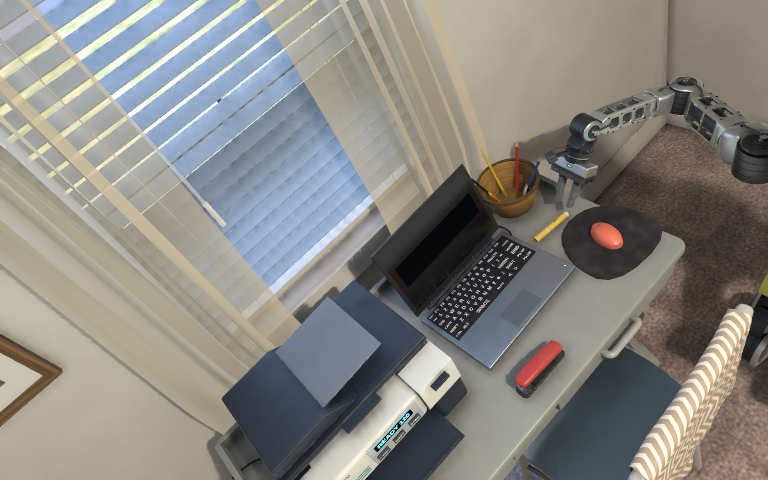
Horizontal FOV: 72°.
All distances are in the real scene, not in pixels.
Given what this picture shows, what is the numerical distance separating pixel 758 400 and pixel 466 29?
4.943ft

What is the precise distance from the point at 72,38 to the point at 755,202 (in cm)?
241.1

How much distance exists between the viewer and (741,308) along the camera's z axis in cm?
102.6

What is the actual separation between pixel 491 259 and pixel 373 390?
539mm

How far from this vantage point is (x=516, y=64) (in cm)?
172.2

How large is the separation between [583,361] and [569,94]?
1151mm

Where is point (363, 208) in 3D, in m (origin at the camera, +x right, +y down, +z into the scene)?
(-0.062, -0.095, 1.582)

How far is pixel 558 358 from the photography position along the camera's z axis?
1.24m

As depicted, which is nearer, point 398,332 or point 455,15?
point 398,332

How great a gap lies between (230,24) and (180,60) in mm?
133

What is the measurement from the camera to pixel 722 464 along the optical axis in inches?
64.49

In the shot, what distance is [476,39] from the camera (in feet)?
5.12

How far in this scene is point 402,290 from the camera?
1.38 meters

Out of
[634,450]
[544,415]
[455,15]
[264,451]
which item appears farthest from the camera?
[455,15]

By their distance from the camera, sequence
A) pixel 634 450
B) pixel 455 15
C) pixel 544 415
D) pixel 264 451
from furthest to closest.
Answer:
pixel 455 15
pixel 634 450
pixel 544 415
pixel 264 451

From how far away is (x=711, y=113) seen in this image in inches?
49.43

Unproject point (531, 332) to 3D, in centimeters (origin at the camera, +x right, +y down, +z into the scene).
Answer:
(36.8, 23.1, 131.3)

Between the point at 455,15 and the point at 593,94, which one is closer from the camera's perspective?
the point at 455,15

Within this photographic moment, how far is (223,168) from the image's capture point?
123.7 centimetres

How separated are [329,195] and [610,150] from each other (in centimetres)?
149.9

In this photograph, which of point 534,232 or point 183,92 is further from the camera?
point 534,232

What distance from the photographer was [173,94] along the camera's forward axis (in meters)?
1.12

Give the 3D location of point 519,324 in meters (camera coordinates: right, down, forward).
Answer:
(0.339, 0.212, 1.318)
